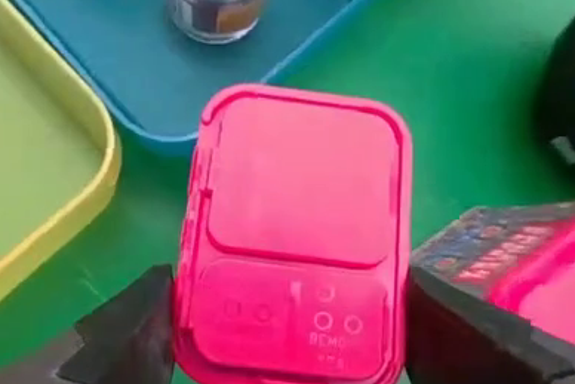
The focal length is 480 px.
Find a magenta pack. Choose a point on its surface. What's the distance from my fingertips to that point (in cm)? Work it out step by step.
Where the fingertips would meet: at (287, 286), depth ≈ 10.9 cm
Magenta pack: at (295, 260), depth ≈ 9.3 cm
Ahead = object depth - fingertip depth = 9.3 - 10.9 = -1.6 cm
Right of the fingertips ≈ 0.0 cm
Down from the fingertips ≈ -0.8 cm
Distance = sqrt(ahead^2 + right^2 + down^2) = sqrt((-1.6)^2 + 0.0^2 + (-0.8)^2) = 1.8 cm
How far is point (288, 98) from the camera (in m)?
0.101
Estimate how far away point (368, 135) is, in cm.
10.0
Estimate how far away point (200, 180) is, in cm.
9.8
